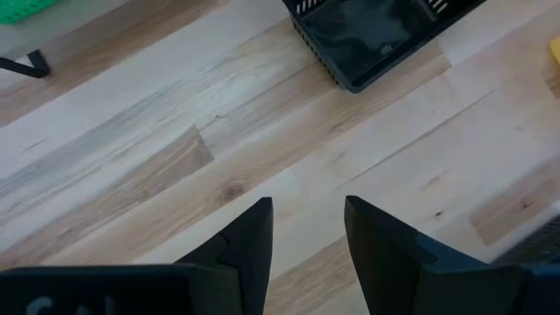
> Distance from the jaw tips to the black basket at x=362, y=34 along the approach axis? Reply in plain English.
In the pointing direction, the distance still to close between the jaws and the black basket at x=362, y=34 is 22.4 cm.
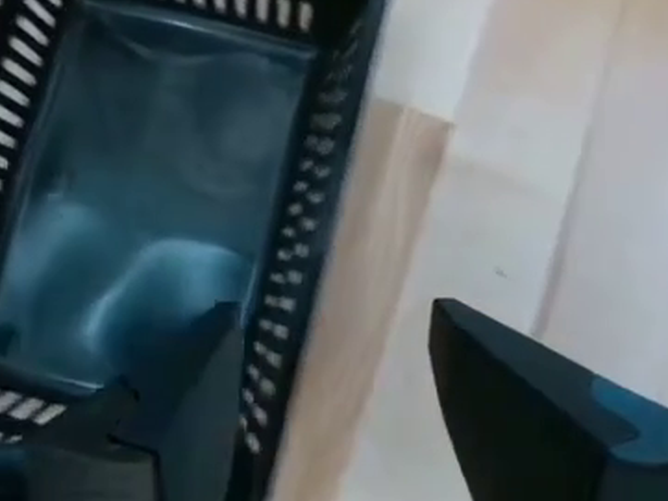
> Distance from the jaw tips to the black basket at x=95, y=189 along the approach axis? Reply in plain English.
In the pointing direction, the distance still to close between the jaws and the black basket at x=95, y=189 is 8.9 cm.
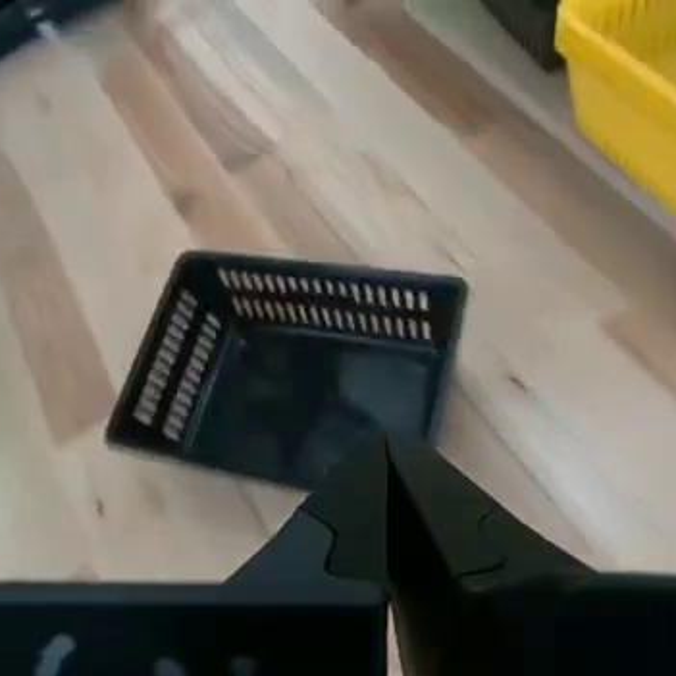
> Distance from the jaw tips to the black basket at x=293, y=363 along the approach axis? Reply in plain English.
In the pointing direction, the distance still to close between the jaws and the black basket at x=293, y=363 is 23.3 cm.
